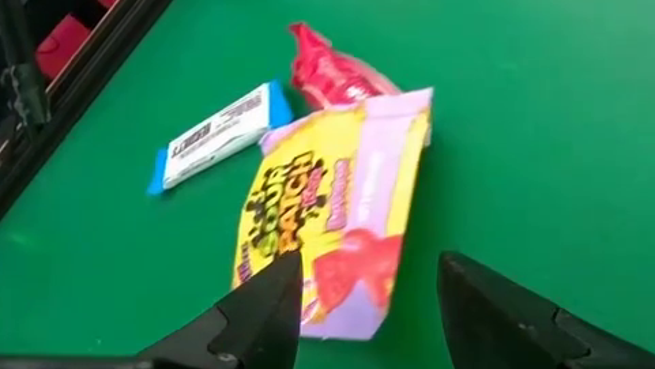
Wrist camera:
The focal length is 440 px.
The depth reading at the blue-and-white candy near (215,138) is 0.216 m.
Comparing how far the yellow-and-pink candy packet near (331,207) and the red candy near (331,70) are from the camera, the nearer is the yellow-and-pink candy packet.
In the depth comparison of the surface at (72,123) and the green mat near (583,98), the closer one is the green mat near (583,98).
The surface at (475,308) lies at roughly 0.082 m from the camera.
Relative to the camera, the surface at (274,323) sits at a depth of 0.073 m.
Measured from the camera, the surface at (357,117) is 0.148 m away.
